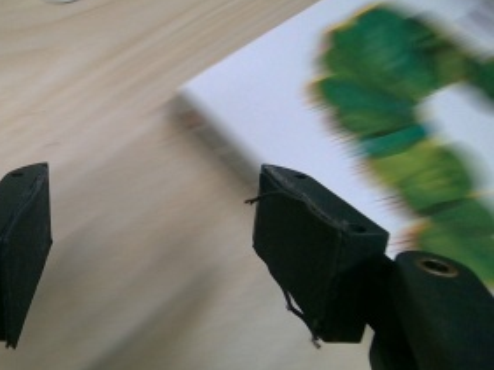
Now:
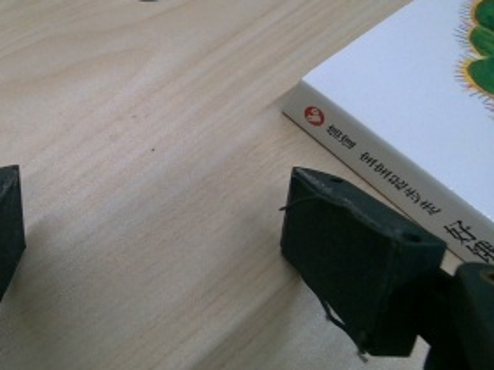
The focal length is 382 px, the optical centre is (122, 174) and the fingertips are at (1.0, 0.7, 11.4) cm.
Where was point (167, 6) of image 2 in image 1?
[76, 9]
